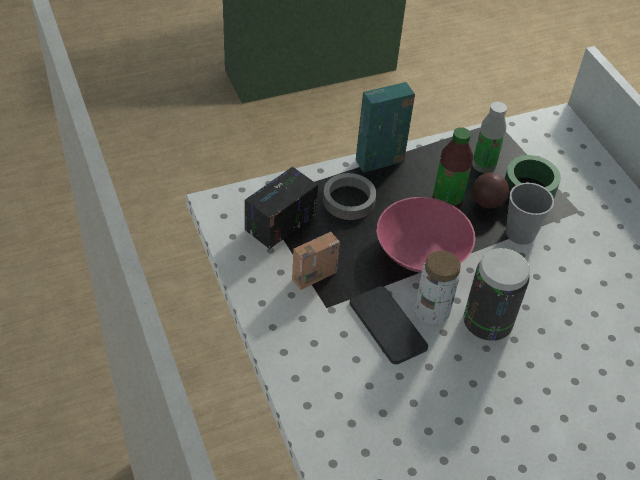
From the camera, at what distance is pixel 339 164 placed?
1.81 m

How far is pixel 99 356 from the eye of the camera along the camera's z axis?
2594 millimetres

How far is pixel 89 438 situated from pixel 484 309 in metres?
1.33

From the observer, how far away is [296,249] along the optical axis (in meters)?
1.55

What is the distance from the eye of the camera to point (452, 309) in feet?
5.21

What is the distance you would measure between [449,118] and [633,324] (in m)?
1.83

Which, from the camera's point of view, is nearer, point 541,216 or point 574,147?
point 541,216

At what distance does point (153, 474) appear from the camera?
1445mm

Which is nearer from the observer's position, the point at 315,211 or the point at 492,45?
the point at 315,211

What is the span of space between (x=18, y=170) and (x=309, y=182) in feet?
5.57

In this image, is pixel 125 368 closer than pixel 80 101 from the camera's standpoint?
No

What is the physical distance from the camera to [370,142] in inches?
68.50

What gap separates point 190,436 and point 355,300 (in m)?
0.74

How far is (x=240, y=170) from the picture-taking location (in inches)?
122.13

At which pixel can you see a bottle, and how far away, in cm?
[490, 139], 174.7 cm

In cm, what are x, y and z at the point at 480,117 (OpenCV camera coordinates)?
(57.3, -43.8, 334.0)

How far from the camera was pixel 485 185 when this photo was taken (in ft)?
5.60

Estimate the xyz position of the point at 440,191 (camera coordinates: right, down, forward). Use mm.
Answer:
(221, -89, 1713)
